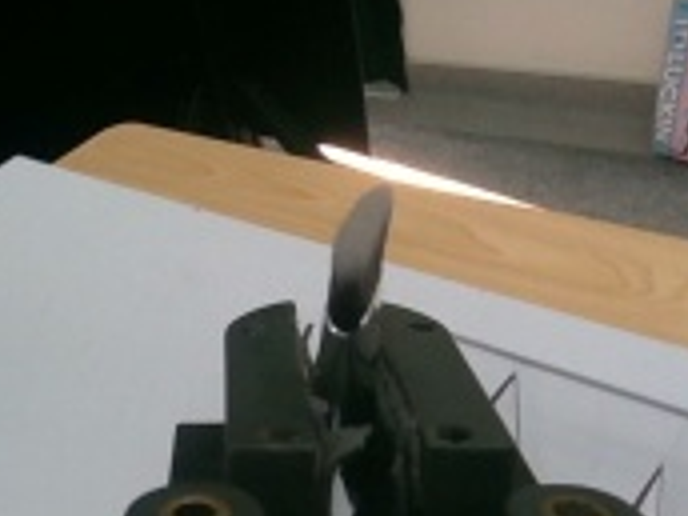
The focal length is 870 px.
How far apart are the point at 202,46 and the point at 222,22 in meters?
0.055

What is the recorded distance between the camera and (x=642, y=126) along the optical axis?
1.775 metres

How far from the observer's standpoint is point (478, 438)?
0.261 feet

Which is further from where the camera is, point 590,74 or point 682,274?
point 590,74

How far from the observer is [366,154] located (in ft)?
5.372

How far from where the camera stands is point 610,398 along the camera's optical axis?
0.742ft

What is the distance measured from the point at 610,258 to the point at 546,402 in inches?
9.61

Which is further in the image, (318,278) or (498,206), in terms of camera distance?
(498,206)

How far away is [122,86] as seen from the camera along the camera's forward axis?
1423mm

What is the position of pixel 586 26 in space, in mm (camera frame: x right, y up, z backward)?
(449, 433, -1746)

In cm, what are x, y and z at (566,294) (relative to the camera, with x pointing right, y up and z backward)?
(11.0, -1.9, -45.0)

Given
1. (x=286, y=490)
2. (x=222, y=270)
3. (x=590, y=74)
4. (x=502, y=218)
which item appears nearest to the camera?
(x=286, y=490)

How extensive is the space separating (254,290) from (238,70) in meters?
1.222

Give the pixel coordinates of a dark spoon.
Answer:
(362, 274)

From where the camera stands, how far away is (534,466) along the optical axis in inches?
10.34

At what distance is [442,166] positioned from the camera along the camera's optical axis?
1797 millimetres

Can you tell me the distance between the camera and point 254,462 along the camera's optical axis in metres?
0.078

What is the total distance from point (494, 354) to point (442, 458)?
6.82 inches
